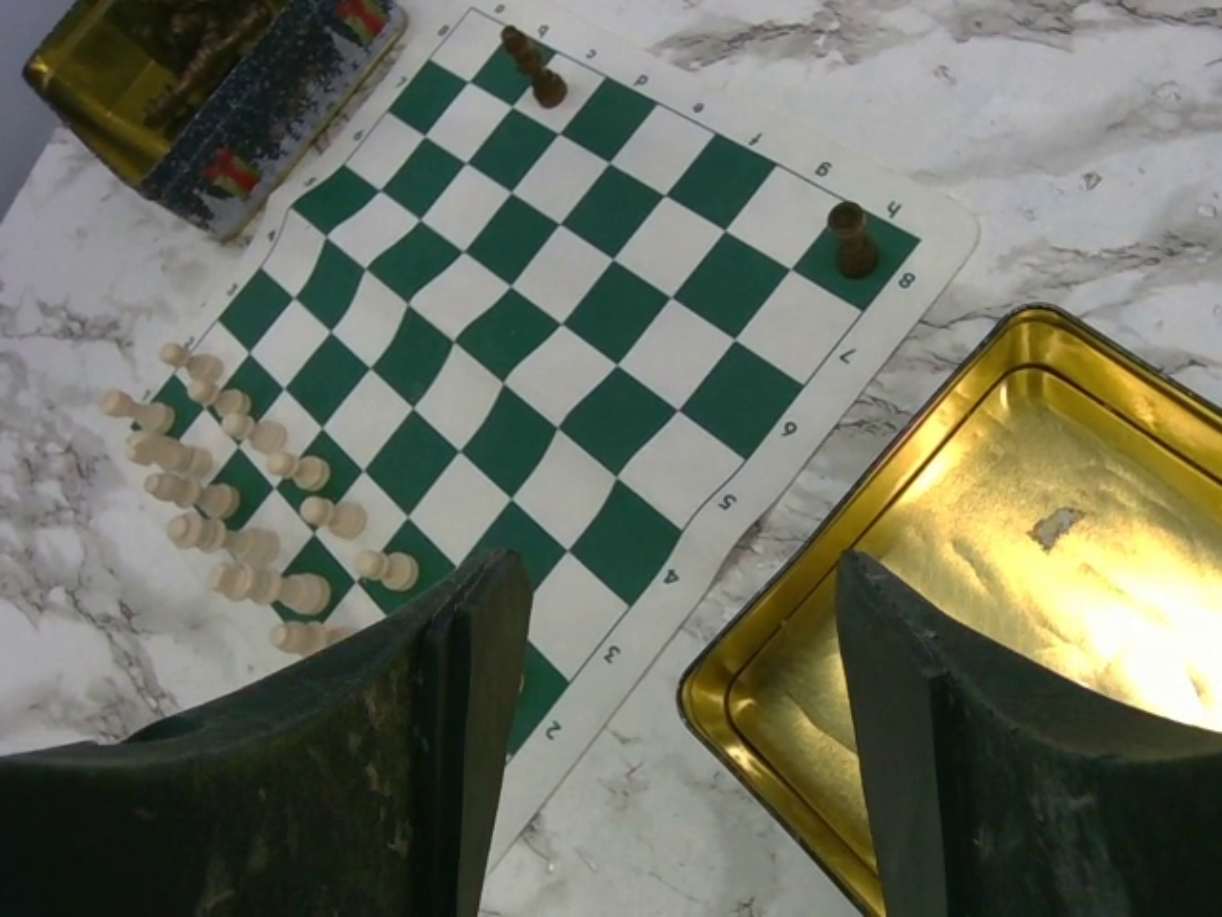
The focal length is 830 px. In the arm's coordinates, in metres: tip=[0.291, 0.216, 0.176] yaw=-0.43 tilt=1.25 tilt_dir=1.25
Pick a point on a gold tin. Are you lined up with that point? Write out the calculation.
Gold tin: at (1093, 516)
Spot straight below the gripper: (838, 668)
Gap right in the picture ~ 0.089 m
Gap up in the picture ~ 0.045 m
Picture right, in the arm's axes = (cos(yaw), sin(yaw)) = (cos(-0.43), sin(-0.43)) = (0.909, -0.417)
Picture up, in the arm's axes = (-sin(yaw), cos(yaw)) = (0.417, 0.909)
Move = gap right * picture right + gap up * picture up = 0.089 * (0.909, -0.417) + 0.045 * (0.417, 0.909) = (0.100, 0.004) m
Goal = tip + move = (0.291, 0.216) + (0.100, 0.004) = (0.391, 0.220) m
Distance to move = sqrt(0.100**2 + 0.004**2) = 0.100 m
Lined up (within 0.02 m)? 0.100 >= 0.02, so no
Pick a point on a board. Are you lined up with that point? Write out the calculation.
Board: at (537, 319)
Spot straight below the gripper: (838, 668)
Gap right in the picture ~ -0.124 m
Gap up in the picture ~ 0.159 m
Picture right, in the arm's axes = (cos(yaw), sin(yaw)) = (cos(-0.43), sin(-0.43)) = (0.909, -0.417)
Picture up, in the arm's axes = (-sin(yaw), cos(yaw)) = (0.417, 0.909)
Move = gap right * picture right + gap up * picture up = -0.124 * (0.909, -0.417) + 0.159 * (0.417, 0.909) = (-0.046, 0.196) m
Goal = tip + move = (0.291, 0.216) + (-0.046, 0.196) = (0.245, 0.412) m
Distance to move = sqrt((-0.046)**2 + 0.196**2) = 0.201 m
Lined up (within 0.02 m)? 0.201 >= 0.02, so no
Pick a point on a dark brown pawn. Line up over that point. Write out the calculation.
Dark brown pawn: at (846, 220)
Spot straight below the gripper: (838, 668)
Gap right in the picture ~ 0.020 m
Gap up in the picture ~ 0.156 m
Picture right, in the arm's axes = (cos(yaw), sin(yaw)) = (cos(-0.43), sin(-0.43)) = (0.909, -0.417)
Picture up, in the arm's axes = (-sin(yaw), cos(yaw)) = (0.417, 0.909)
Move = gap right * picture right + gap up * picture up = 0.020 * (0.909, -0.417) + 0.156 * (0.417, 0.909) = (0.083, 0.133) m
Goal = tip + move = (0.291, 0.216) + (0.083, 0.133) = (0.374, 0.349) m
Distance to move = sqrt(0.083**2 + 0.133**2) = 0.157 m
Lined up before the move (within 0.02 m)? 0.157 >= 0.02, so no
